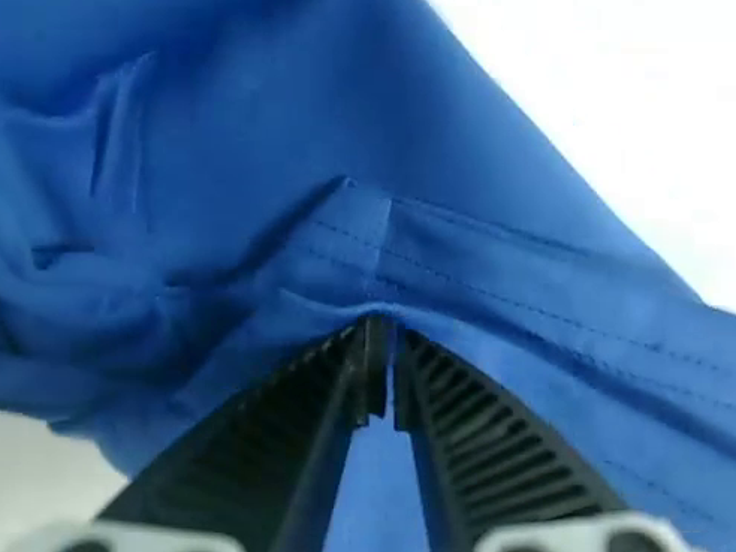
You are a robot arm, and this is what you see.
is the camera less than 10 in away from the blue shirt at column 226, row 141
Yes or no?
yes
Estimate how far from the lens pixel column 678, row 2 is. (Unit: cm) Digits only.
14.6
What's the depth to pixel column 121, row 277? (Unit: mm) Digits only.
147
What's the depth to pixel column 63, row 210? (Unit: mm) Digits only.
147
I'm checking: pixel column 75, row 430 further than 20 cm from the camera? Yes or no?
no
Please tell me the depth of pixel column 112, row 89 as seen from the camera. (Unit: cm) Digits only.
14.8
